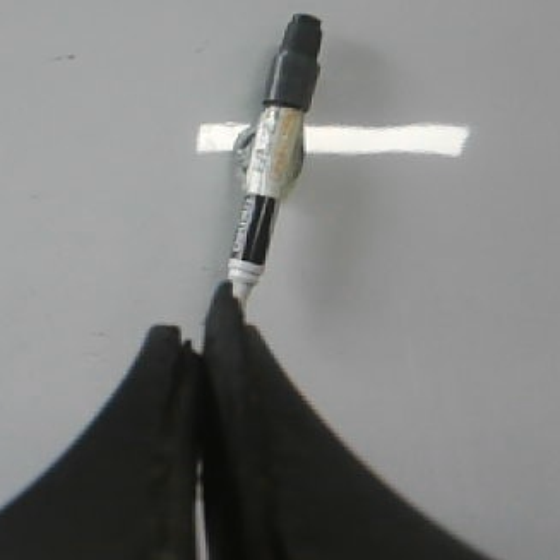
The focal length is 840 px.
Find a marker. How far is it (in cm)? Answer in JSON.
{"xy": [295, 69], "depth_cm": 34.6}
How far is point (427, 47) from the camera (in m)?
0.376
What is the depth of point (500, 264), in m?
0.376
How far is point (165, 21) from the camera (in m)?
0.368
